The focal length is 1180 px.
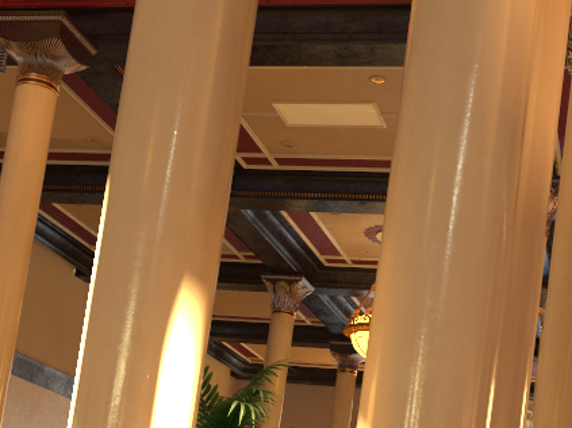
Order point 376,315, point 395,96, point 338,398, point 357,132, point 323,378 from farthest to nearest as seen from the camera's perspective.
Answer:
point 323,378
point 338,398
point 357,132
point 395,96
point 376,315

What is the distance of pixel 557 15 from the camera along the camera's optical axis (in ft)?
13.6

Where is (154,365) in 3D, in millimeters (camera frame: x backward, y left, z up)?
(-3172, 350, -405)

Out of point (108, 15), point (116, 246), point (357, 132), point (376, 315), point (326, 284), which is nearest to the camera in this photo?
point (376, 315)

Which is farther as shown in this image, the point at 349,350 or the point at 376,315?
the point at 349,350

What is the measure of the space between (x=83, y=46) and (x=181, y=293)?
7887mm

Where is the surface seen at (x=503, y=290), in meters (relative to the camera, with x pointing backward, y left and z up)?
(-3.09, -0.57, -0.20)

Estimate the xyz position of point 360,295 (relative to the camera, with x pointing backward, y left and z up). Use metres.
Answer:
(-17.88, -1.13, -1.22)

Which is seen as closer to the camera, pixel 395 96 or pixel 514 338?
pixel 514 338

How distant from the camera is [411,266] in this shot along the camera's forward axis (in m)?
3.03

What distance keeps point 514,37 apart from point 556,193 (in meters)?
9.41

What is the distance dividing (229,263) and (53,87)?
7.87m

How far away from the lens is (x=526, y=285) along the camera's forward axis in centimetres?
385

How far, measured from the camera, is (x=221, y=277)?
18.3 metres

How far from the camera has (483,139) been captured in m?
3.12

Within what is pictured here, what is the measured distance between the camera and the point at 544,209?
3970mm

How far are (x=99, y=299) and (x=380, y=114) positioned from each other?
362 inches

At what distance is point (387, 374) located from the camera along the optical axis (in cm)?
297

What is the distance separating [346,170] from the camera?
13.8 meters

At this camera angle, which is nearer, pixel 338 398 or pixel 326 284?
pixel 326 284

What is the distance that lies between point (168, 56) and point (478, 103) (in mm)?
887

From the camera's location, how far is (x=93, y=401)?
124 inches

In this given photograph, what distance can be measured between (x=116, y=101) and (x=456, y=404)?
31.5ft
